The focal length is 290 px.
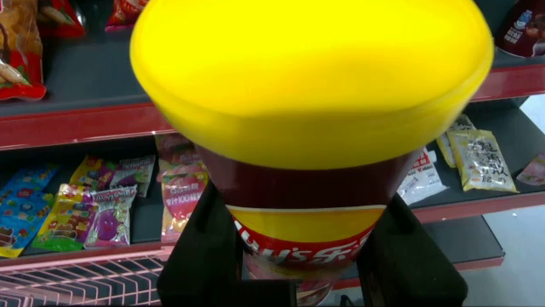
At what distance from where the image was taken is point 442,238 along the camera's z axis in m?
1.04

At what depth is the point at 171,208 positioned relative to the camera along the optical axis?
67.4cm

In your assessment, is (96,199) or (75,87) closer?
(75,87)

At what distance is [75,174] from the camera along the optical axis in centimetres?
76.1

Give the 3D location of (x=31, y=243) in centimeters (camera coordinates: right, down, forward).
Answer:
(-58.6, 21.9, 68.4)

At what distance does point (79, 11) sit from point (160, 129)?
285 mm

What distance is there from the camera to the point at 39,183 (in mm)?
765

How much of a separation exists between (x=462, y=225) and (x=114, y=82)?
122.2 cm

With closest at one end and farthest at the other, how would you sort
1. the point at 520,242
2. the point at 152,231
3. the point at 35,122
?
the point at 35,122 → the point at 152,231 → the point at 520,242

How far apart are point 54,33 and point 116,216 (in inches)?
15.91

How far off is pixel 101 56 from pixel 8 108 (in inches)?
4.99

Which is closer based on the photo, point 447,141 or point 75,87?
point 75,87

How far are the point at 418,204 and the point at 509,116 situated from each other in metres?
0.46

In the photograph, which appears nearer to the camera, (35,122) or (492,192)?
(35,122)

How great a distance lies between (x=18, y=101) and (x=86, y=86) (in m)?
0.08

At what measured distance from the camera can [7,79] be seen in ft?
1.09

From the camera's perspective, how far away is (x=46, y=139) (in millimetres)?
343

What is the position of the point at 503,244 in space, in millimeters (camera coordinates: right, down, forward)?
(902, 355, 1098)

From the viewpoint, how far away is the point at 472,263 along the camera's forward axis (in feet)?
3.31

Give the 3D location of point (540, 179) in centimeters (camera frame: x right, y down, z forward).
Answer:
(67.8, 6.6, 71.6)

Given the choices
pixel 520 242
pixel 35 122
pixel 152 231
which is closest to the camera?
pixel 35 122

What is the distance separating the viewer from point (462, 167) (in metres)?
0.74

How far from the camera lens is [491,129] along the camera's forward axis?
0.83 metres
